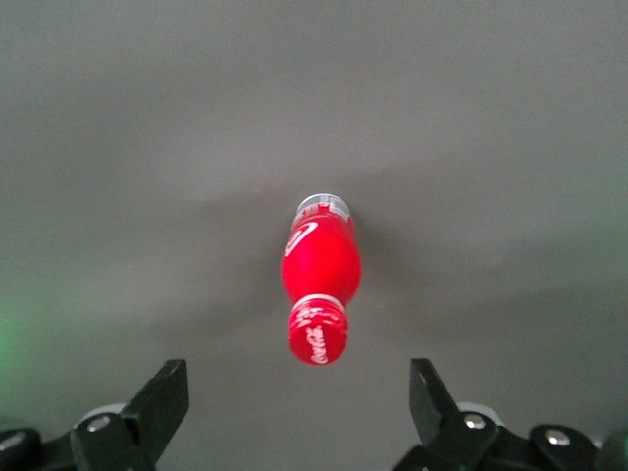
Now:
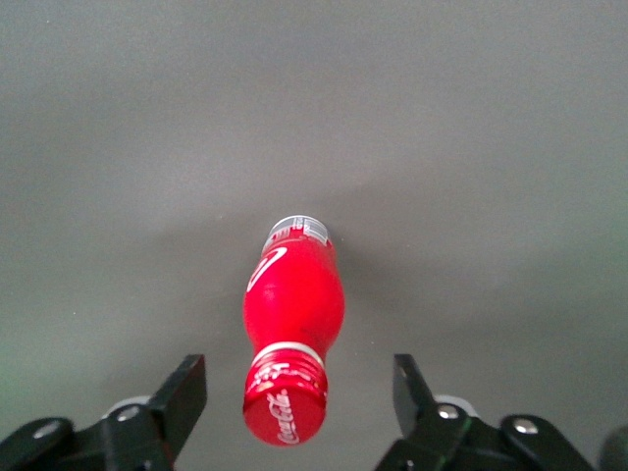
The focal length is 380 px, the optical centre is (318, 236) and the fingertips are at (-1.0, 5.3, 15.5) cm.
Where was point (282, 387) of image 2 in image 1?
[317, 323]
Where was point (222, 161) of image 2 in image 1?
[259, 143]
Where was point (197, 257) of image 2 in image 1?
[236, 225]
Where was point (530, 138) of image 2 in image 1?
[534, 134]
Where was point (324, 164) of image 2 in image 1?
[348, 150]
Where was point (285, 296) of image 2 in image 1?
[316, 261]
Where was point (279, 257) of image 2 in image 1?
[311, 231]
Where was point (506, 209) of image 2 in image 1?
[508, 197]
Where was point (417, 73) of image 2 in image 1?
[435, 72]
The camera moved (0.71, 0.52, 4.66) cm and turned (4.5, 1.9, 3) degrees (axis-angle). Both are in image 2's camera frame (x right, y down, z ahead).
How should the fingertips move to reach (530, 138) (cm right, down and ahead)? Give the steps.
Same point in image 1: (534, 134)
Lens distortion: small
Without the rotation = (534, 134) rotated by (-4.5, -1.9, -3) degrees = (509, 157)
Shift in x = 509 - 530 = -21 px
Pixels from centre = 509 - 318 = 191 px
Depth = (focal length * move right - pixels from centre * move ahead) / shift = (380 * 0.71 - 191 * 4.66) / (-21) = (269.8 - 890.06) / (-21) = -620.26 / (-21) = 29.5 cm
Right of the camera ≈ 16.7 cm
Down from the camera ≈ -7.7 cm
From the fingertips = (right, down, depth) - fingertips = (16.7, -7.7, 29.5) - (-1.0, 5.3, 15.5) = (17.7, -13.0, 14.0) cm
Between the fingers? no
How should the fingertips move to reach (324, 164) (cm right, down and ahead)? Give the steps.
Same point in image 1: (348, 150)
Lens distortion: small
Without the rotation = (348, 150) rotated by (-4.5, -1.9, -3) degrees = (331, 180)
Shift in y = 180 - 164 = 16 px
Pixels from centre = 180 - 236 = -56 px
Depth = (focal length * move down - pixels from centre * move ahead) / shift = (380 * 0.52 - (-56) * 4.66) / 16 = (197.6 - (-260.96)) / 16 = 458.56 / 16 = 28.7 cm
Right of the camera = (x - centre x) * depth / focal length = (324 - 318) * 28.7 / 380 = 0.5 cm
Down from the camera = (y - centre y) * depth / focal length = (164 - 236) * 28.7 / 380 = -5.4 cm
From the fingertips = (right, down, depth) - fingertips = (0.5, -5.4, 28.7) - (-1.0, 5.3, 15.5) = (1.5, -10.7, 13.2) cm
Between the fingers? no
